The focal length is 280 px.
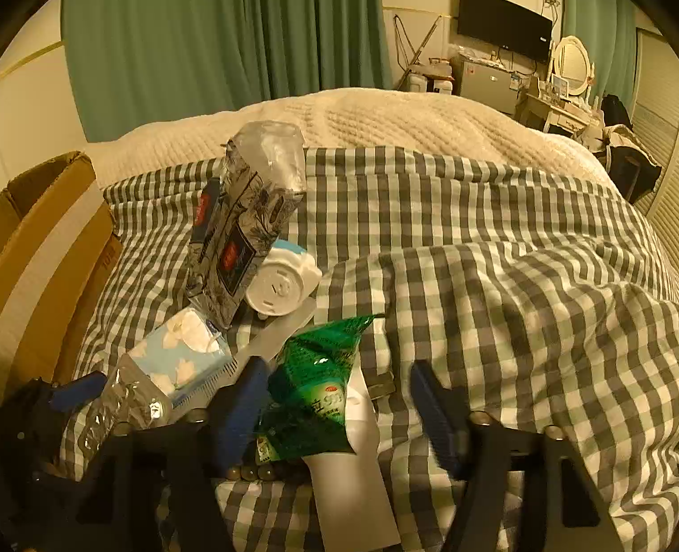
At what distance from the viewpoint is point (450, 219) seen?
225 mm

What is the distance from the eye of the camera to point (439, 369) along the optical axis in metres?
0.131

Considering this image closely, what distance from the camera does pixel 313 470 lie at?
10.1cm

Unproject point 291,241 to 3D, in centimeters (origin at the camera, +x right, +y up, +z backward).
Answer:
(-4.2, 3.1, -24.4)

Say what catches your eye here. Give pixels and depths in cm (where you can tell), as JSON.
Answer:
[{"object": "green packet", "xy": [313, 384], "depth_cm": 9.6}, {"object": "white tube", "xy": [353, 491], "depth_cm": 8.7}, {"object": "bed", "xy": [496, 242]}]

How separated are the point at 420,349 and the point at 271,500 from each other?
118 mm

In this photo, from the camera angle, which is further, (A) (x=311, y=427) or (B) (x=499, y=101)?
(B) (x=499, y=101)

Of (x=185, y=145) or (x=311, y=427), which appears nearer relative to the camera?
(x=311, y=427)

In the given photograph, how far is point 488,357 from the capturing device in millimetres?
122

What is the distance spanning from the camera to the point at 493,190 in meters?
0.221

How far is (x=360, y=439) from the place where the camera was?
0.106 metres

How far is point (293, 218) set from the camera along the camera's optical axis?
9.59 inches

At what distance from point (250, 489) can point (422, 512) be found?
0.322 feet

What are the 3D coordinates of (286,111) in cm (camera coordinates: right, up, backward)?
(-7.4, 23.2, -33.2)

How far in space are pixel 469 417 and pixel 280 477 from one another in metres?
0.114

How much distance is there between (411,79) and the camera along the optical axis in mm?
1273

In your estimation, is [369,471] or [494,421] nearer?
[494,421]

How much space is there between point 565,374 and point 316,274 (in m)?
0.157
